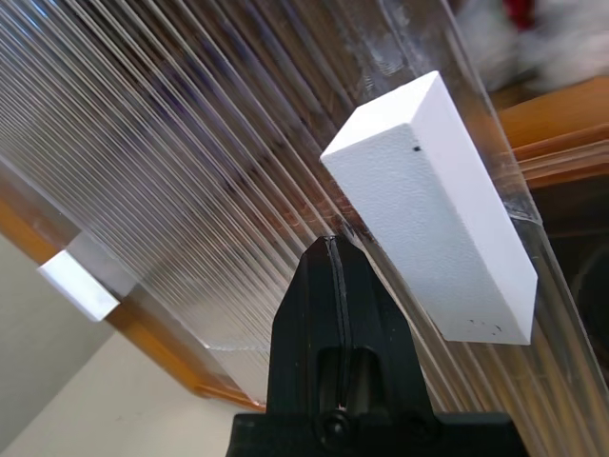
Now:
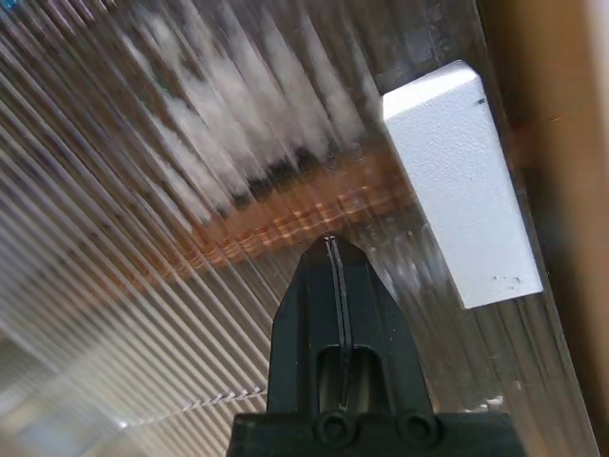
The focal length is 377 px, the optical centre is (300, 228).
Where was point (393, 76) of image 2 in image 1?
moved
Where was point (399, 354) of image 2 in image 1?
on the gripper
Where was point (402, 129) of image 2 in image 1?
moved
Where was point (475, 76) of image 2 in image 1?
moved
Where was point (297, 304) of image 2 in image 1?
on the gripper
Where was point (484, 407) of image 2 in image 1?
out of view
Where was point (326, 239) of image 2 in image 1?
on the gripper
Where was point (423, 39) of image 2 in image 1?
moved
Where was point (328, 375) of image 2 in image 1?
on the gripper
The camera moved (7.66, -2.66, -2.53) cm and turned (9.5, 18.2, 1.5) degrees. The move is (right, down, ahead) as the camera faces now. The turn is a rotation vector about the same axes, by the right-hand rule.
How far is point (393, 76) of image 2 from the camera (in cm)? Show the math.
Same point in image 1: it moved, so can't triangulate
Depth ≈ 8.7 cm
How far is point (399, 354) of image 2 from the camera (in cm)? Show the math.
Same point in image 1: it moves with the camera, so can't triangulate
Depth ≈ 6.6 cm
